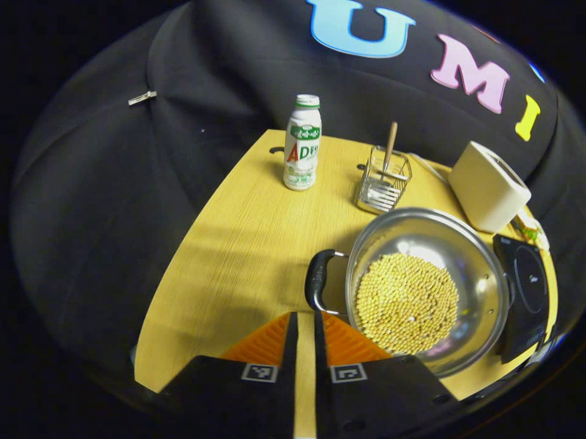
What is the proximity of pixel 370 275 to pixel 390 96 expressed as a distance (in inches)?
22.21

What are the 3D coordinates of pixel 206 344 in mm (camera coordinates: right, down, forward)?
(-108, 168, 177)

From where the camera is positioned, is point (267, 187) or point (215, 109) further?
point (215, 109)

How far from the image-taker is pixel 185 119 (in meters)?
0.505

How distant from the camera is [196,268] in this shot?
250 mm

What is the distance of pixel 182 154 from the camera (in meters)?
0.585

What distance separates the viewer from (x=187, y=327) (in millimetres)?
190

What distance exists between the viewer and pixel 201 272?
247 millimetres

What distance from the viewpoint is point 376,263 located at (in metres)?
0.265

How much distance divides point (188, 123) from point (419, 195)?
71.6 cm

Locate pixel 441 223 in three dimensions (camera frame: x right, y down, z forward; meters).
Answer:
(0.229, 0.007, 0.247)

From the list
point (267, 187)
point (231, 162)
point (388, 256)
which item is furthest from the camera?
point (231, 162)

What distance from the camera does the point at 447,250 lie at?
0.834ft

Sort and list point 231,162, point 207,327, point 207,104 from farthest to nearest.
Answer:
point 231,162, point 207,104, point 207,327

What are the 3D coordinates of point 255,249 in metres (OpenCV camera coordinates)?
(-0.054, 0.049, 0.282)

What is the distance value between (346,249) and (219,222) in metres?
0.207

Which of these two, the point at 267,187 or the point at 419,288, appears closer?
the point at 419,288

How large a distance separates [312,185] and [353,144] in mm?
284

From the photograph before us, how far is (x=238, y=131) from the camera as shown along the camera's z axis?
0.588 m

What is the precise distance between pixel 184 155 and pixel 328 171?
50.6 centimetres

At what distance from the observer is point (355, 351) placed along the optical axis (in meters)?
0.078
